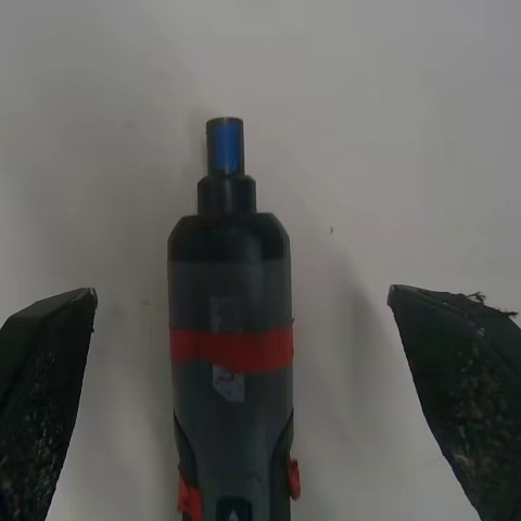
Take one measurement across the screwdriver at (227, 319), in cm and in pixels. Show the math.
Actual size ≈ 3.1 cm
Opposite edges: (170, 322), (292, 317)
Apparent size = √((292 − 170)² + (322 − 317)²) = 122 px
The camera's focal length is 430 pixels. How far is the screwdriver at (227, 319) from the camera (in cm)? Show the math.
Distance from the camera = focal length × actual size ÷ apparent size = 430 × 3.1 ÷ 122 = 10.9 cm
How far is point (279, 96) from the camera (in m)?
0.124
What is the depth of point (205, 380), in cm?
10.0
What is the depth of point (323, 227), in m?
0.126
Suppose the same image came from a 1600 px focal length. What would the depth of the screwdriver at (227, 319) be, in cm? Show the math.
Distance from the camera = focal length × actual size ÷ apparent size = 1600 × 3.1 ÷ 122 = 40.7 cm
